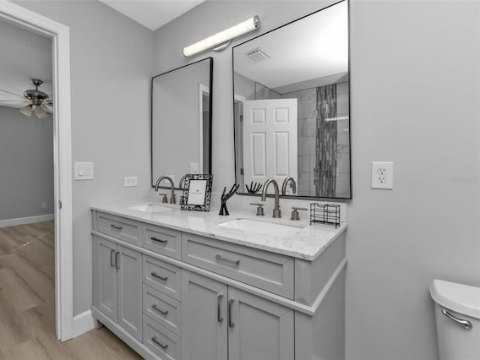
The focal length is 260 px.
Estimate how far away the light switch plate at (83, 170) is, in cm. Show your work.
Endpoints: (73, 170), (93, 170)
Physical span: about 14.2 cm
Span in pixels = 93 - 73 = 20 px
Distance = focal length * physical span / span in pixels = 260 * 14.2 / 20 = 184.6 cm
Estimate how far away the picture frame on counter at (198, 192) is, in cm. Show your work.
Endpoints: (196, 174), (196, 211)
Physical span: about 25.8 cm
Span in pixels = 211 - 174 = 37 px
Distance = focal length * physical span / span in pixels = 260 * 25.8 / 37 = 181.3 cm
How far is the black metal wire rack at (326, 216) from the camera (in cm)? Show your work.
Endpoints: (309, 214), (340, 214)
Physical span: about 15.6 cm
Span in pixels = 340 - 309 = 31 px
Distance = focal length * physical span / span in pixels = 260 * 15.6 / 31 = 130.8 cm
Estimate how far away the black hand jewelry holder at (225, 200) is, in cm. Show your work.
Endpoints: (233, 183), (222, 215)
Physical span: about 20.9 cm
Span in pixels = sqrt((233 - 222)^2 + (215 - 183)^2) = 34 px
Distance = focal length * physical span / span in pixels = 260 * 20.9 / 34 = 159.8 cm
